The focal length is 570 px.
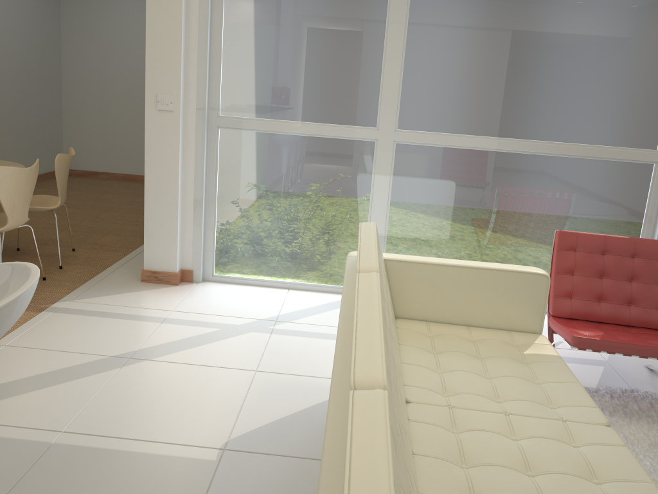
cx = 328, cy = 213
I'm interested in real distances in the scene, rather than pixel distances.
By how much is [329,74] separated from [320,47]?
192 millimetres

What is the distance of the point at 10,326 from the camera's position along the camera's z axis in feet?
4.30

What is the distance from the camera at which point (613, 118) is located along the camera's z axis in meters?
3.99

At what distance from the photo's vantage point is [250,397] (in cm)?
281

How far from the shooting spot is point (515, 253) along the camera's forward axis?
423cm

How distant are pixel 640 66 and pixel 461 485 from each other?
11.2 ft

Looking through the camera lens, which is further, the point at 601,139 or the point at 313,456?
the point at 601,139

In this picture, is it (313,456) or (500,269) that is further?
(500,269)

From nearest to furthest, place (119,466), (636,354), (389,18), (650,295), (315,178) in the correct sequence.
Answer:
(119,466), (636,354), (650,295), (389,18), (315,178)

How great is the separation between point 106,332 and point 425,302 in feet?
6.33

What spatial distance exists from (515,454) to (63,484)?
1.63 metres

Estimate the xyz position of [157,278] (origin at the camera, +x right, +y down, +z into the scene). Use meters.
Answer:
(-1.29, 0.49, 4.27)

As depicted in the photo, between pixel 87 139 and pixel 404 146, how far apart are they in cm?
598

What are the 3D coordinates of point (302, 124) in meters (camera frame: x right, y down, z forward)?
(-0.19, -0.65, 4.13)

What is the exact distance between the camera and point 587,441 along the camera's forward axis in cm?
189

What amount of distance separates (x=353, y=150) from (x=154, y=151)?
1437mm

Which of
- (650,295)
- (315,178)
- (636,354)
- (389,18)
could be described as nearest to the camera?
(636,354)

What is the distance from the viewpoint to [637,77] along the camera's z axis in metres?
3.92

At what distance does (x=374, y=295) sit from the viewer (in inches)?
65.8

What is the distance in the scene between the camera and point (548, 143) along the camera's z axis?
159 inches

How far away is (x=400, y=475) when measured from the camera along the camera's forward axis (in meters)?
1.09

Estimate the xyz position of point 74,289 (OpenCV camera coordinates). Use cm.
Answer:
(-181, 54, 405)
